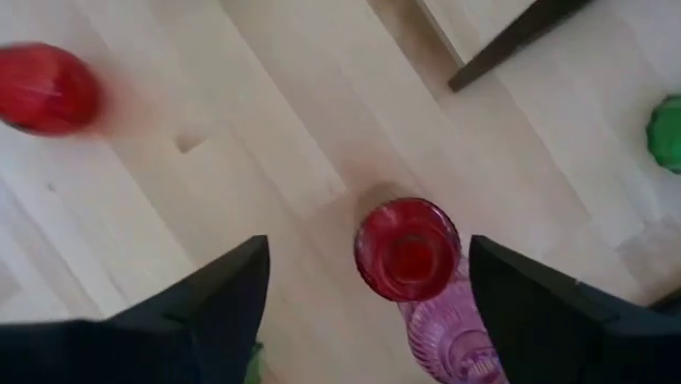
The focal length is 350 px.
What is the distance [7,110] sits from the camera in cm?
23.5

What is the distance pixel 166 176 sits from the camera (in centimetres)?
29.3

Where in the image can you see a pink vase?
(456, 341)

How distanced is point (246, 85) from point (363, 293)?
19.1 centimetres

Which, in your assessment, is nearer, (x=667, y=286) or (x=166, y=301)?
(x=166, y=301)

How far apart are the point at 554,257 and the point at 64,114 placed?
0.38 m

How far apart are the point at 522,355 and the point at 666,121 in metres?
0.26

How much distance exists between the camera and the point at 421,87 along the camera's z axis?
26.9 cm

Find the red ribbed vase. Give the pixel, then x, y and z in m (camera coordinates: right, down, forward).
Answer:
(407,250), at (0.028, 0.025, 0.147)

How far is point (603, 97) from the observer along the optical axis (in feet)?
0.84

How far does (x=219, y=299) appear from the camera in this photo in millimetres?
66

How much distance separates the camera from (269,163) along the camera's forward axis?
11.19 inches

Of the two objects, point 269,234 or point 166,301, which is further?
point 269,234

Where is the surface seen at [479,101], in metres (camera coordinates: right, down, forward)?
(0.105, -0.068, 0.265)

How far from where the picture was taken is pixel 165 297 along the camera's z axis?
0.07m

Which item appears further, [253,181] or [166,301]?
[253,181]

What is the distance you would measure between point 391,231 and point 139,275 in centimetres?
25.3

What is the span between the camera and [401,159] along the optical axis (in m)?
0.27

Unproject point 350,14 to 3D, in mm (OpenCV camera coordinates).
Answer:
(8, -136, 270)
